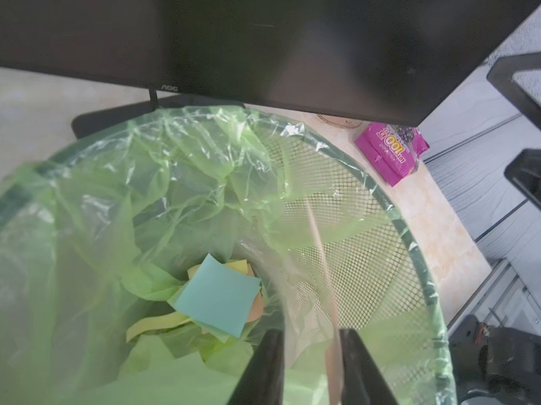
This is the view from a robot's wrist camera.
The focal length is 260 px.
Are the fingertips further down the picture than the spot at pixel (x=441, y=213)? Yes.
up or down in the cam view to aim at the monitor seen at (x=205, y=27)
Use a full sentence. To point straight at the monitor seen at (x=205, y=27), the robot's hand shifts in its camera picture up.
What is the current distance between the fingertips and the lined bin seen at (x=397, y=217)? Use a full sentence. The distance separating the lined bin seen at (x=397, y=217) from the fingertips is 11.4 centimeters.
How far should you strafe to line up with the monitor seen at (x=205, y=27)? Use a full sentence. Taken left-right from the claw, the monitor seen at (x=205, y=27) is located 7.2 centimeters to the left.
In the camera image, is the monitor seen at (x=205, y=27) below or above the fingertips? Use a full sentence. In the camera image, the monitor seen at (x=205, y=27) is above the fingertips.
